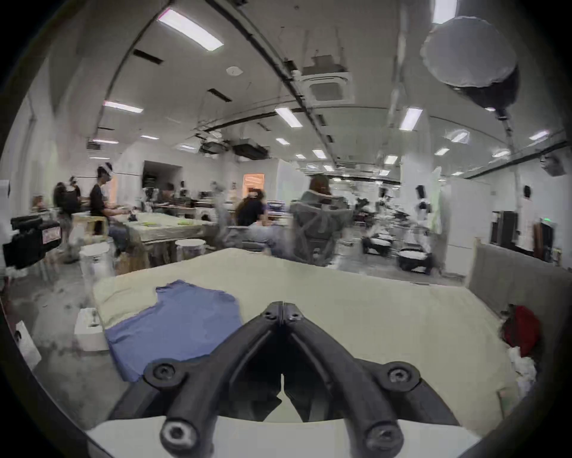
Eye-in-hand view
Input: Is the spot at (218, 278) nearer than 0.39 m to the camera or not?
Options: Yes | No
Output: No
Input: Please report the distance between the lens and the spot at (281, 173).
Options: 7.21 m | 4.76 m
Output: 7.21 m
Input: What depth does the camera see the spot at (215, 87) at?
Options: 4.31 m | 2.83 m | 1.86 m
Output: 4.31 m
